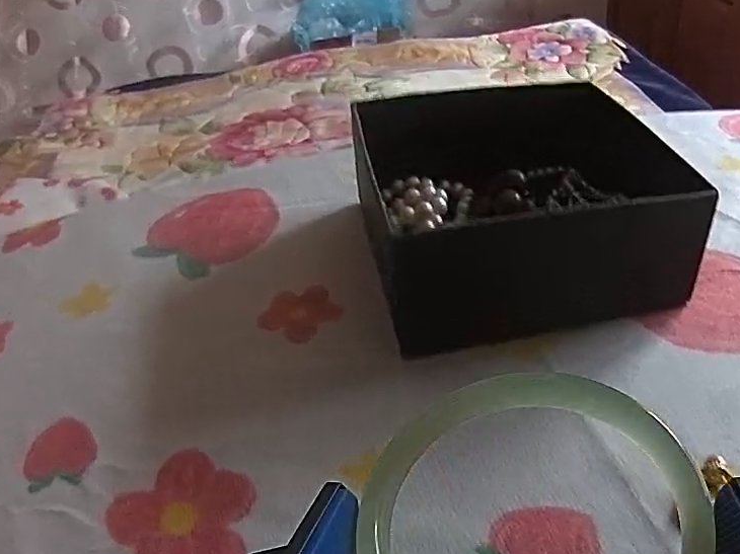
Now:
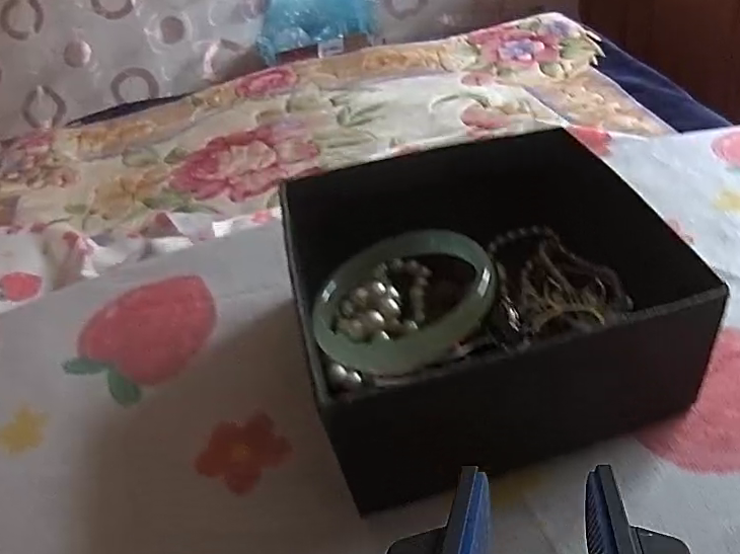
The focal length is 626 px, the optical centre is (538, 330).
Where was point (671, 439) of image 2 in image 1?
[668, 324]
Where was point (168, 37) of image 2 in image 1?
[206, 19]
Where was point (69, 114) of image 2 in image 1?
[104, 85]
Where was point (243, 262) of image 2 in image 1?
[303, 181]
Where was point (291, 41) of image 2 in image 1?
[326, 30]
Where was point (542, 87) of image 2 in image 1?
hidden
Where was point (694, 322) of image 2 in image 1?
[690, 216]
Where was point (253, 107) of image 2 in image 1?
[290, 87]
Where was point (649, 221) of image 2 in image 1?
[656, 147]
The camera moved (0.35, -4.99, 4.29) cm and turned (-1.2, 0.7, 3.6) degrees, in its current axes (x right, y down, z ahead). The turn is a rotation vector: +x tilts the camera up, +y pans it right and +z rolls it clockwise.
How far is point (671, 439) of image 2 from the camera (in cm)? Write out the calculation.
Match in image 1: (668, 324)
Lens distortion: small
With the camera's turn undone = (668, 324) rotated by (1.2, -0.7, -3.6) degrees = (659, 303)
Parallax in y = 303 - 439 = -136 px
Pixels from centre = 303 - 330 = -27 px
Depth = (focal length · move down - pixels from centre · move ahead) / parallax = (626 · (-4.99) - (-27) · 4.29) / (-136) = (-3123.74 - (-115.83)) / (-136) = -3007.91 / (-136) = 22.1 cm
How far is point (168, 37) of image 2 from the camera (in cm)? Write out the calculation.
Match in image 1: (206, 19)
Lens distortion: too large to triangulate
Depth ≈ 154.2 cm
